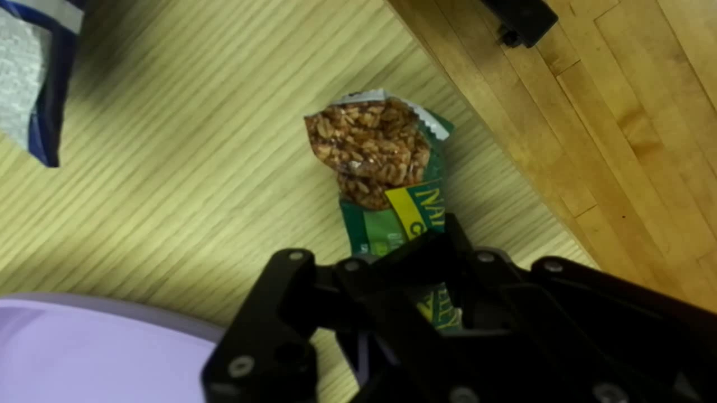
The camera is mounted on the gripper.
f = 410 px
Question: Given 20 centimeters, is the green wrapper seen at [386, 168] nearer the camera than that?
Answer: Yes

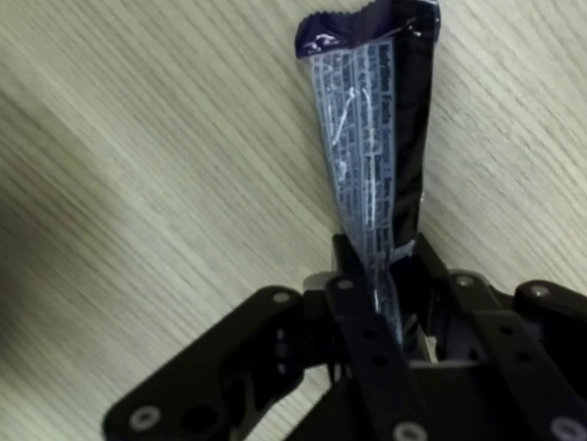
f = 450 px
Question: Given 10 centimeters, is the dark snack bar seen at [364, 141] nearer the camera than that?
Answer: No

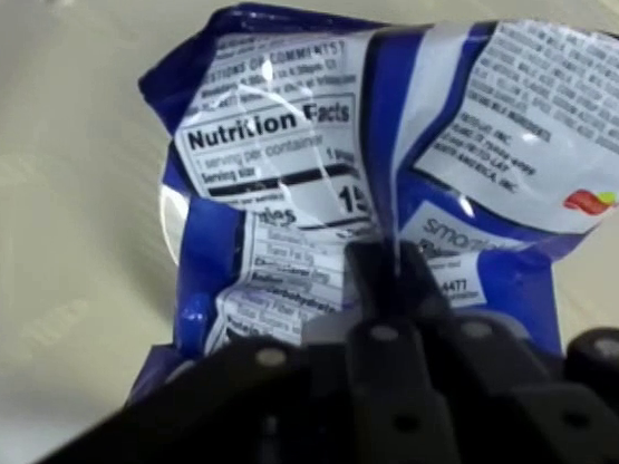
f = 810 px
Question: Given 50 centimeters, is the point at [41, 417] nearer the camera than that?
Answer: Yes

